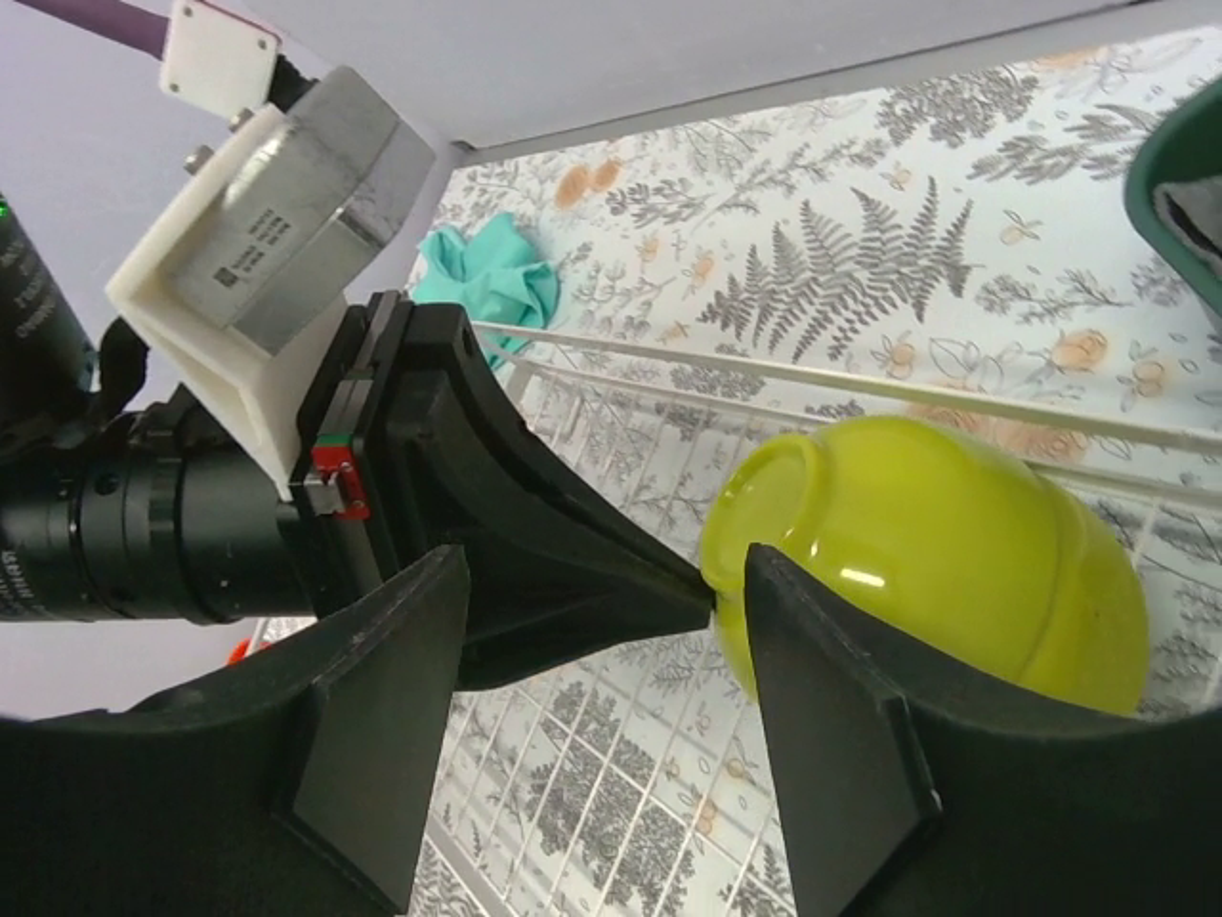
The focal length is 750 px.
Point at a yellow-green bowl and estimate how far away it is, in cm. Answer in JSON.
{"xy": [923, 524], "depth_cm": 18.2}
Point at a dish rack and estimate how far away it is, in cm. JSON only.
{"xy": [604, 788], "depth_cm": 38.7}
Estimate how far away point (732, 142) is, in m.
0.48
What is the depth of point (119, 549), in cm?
17.5
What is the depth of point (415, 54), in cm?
64.6
